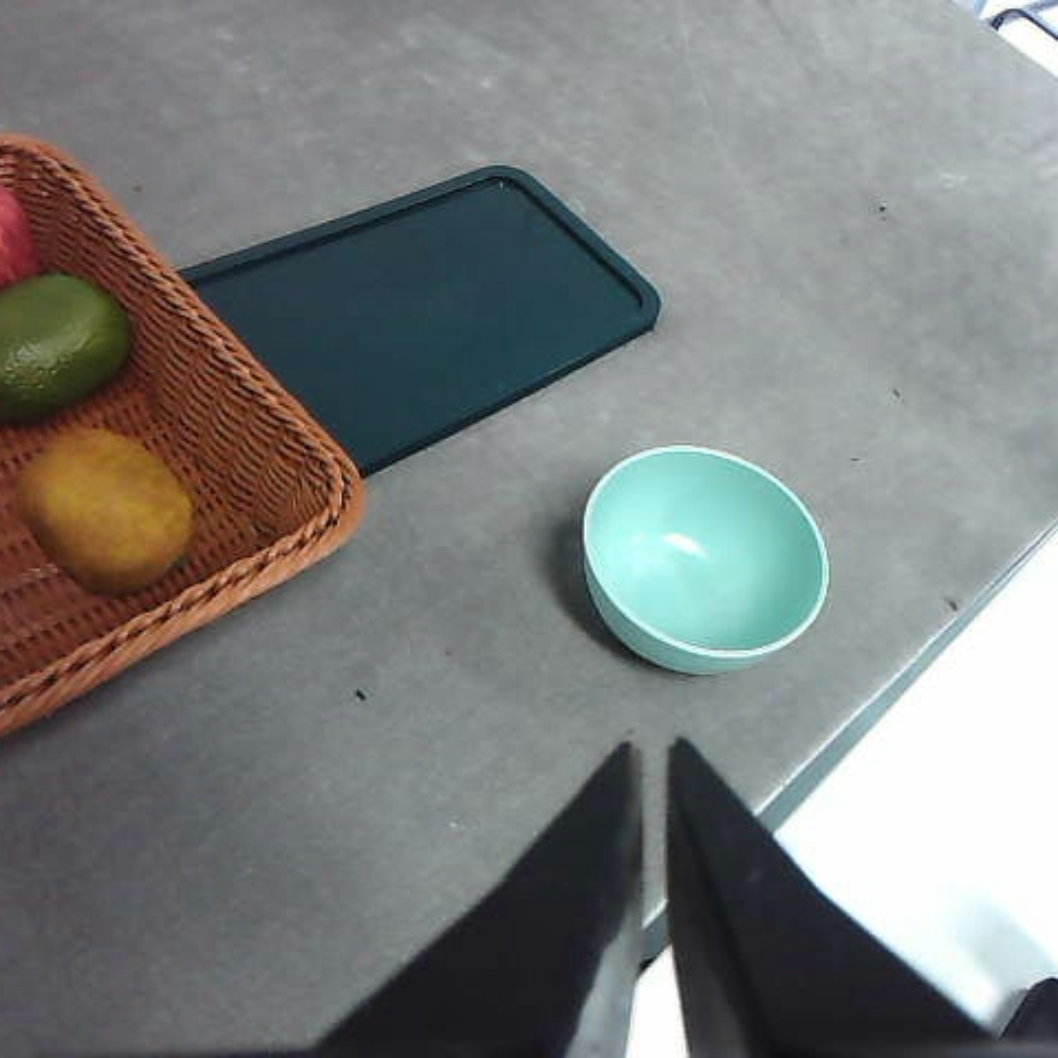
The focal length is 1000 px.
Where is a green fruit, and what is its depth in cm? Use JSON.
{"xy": [38, 342], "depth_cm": 43.7}
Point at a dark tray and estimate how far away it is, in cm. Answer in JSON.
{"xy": [415, 314], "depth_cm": 58.1}
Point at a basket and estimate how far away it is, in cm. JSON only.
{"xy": [29, 640], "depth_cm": 41.3}
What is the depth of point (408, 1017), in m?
0.07
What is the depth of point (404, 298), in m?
0.59
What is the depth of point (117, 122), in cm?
61.5
